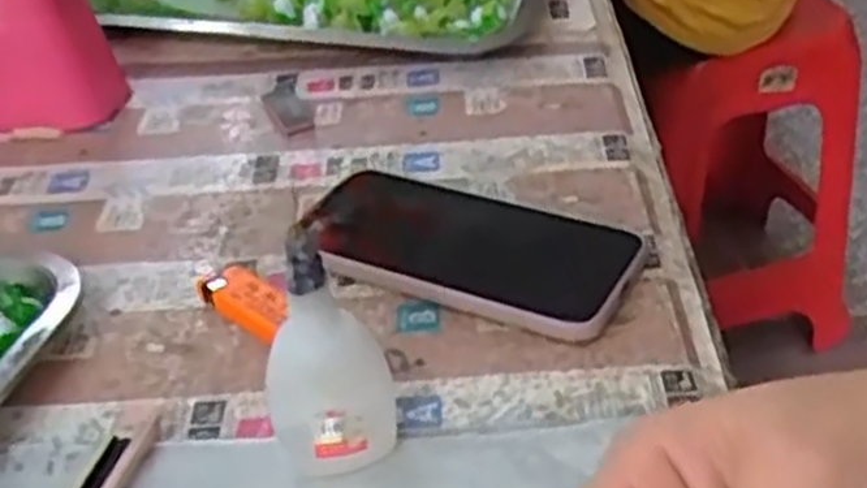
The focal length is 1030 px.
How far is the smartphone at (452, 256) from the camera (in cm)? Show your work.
Edges: (304, 214), (622, 294)
True size across the view ≈ 15.5 cm
Size in pixels = √((622 - 304)² + (294 - 214)²) = 328 px
Distance = focal length × true size / size in pixels = 1030 × 15.5 / 328 = 48.7 cm
